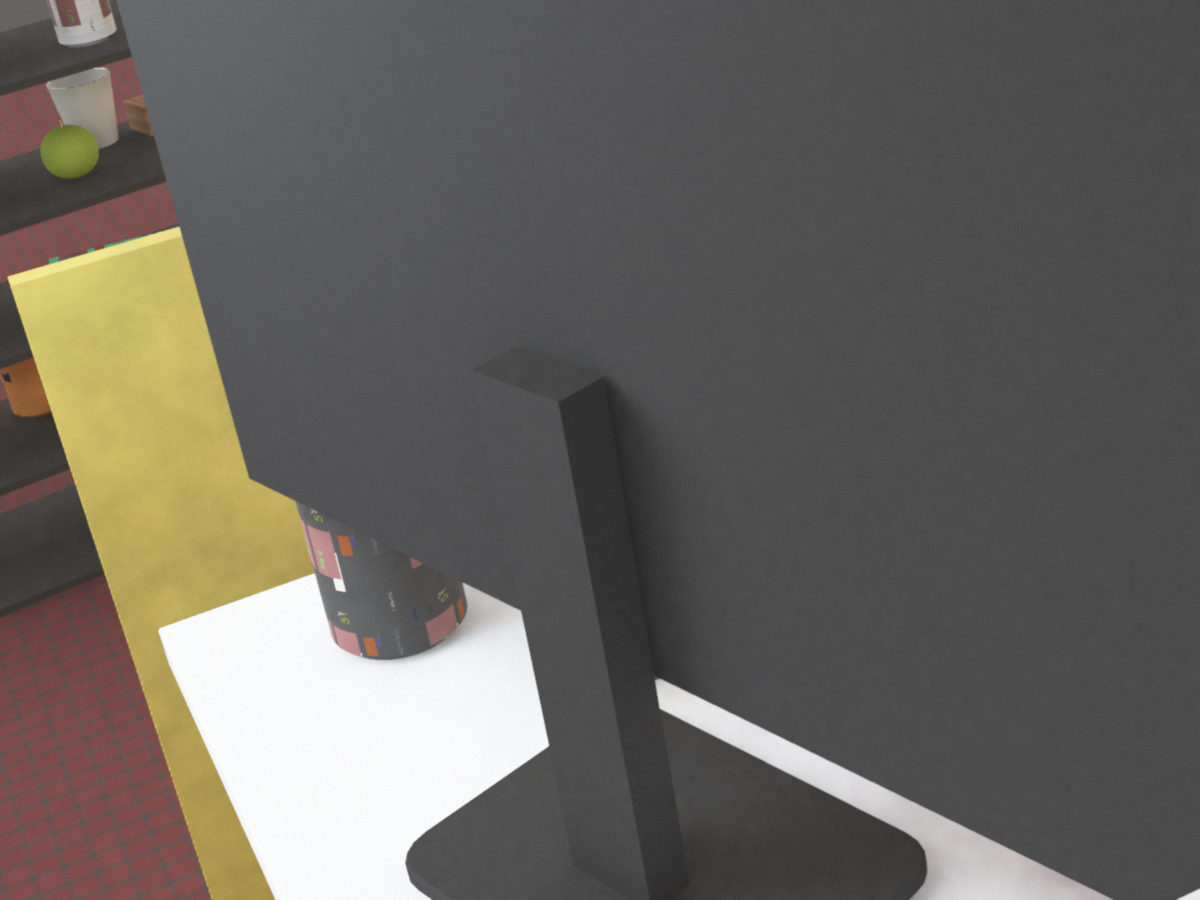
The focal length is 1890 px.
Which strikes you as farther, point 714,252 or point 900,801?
point 900,801

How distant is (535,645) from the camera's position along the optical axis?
33.56 inches

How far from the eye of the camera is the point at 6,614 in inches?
103.53

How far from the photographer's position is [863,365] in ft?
2.142

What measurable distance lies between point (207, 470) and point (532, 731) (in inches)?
19.08

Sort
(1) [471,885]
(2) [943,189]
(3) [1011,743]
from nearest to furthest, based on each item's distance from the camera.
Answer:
1. (2) [943,189]
2. (3) [1011,743]
3. (1) [471,885]

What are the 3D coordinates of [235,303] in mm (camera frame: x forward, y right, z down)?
(985, -189, -76)

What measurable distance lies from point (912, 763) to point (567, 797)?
0.710 feet

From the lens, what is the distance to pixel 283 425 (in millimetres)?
1005

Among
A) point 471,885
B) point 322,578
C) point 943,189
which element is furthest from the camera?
point 322,578

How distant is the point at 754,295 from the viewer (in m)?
0.679

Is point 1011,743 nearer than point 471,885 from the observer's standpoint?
Yes

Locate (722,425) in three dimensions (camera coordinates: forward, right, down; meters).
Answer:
(0.726, 0.047, -0.009)

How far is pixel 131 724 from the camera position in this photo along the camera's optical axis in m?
2.347

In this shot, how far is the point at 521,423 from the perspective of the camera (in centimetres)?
78.0

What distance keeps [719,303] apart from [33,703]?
1.927m

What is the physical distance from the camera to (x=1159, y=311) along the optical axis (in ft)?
1.805

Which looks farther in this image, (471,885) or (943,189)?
(471,885)

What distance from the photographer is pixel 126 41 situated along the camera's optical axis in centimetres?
248.4

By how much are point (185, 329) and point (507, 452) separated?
0.636 metres

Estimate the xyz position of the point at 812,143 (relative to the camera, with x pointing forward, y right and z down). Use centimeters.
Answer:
(62.5, 7.0, -10.1)

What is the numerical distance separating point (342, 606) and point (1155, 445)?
0.623 m

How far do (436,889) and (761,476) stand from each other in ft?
1.037
